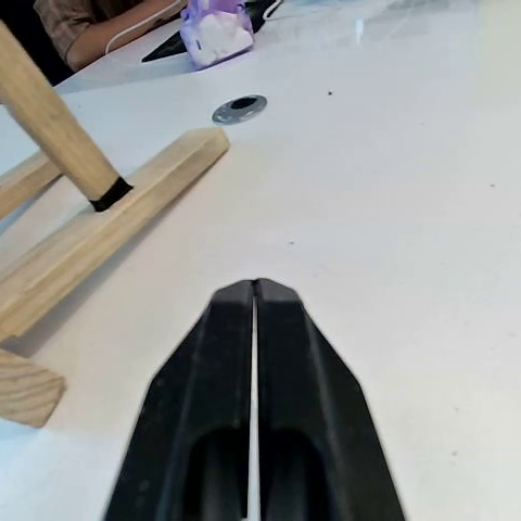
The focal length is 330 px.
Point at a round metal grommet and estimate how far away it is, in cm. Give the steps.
Pixel: (237, 111)
Endpoints: (212, 119), (266, 101)
Span in pixels = √((266 − 212)² + (119 − 101)²) = 57 px
True span ≈ 5.6 cm
Distance from the camera = focal length × true span ÷ span in pixels = 330 × 5.6 ÷ 57 = 32.4 cm
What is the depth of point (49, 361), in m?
0.181
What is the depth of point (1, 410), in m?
0.142
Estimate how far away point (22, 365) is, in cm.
14.9
